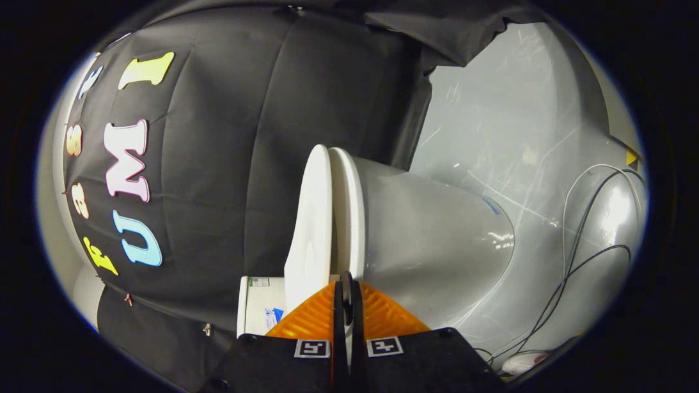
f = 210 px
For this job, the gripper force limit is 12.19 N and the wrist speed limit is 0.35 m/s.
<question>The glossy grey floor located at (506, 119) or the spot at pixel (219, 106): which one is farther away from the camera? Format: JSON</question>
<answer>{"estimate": "spot at pixel (219, 106)"}</answer>
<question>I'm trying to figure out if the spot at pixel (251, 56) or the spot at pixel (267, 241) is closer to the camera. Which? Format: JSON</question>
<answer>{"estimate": "spot at pixel (251, 56)"}</answer>
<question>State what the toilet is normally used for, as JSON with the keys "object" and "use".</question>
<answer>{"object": "toilet", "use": "disposing of human waste"}</answer>
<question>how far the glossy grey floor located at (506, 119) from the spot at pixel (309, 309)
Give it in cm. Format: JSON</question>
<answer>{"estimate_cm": 55.9}</answer>
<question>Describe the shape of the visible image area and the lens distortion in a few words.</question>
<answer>Rounded fisheye view with dark corners</answer>
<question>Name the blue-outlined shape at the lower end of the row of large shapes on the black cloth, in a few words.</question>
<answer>The letter U</answer>
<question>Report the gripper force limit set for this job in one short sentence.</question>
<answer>The gripper force limit is 12.19 N.</answer>
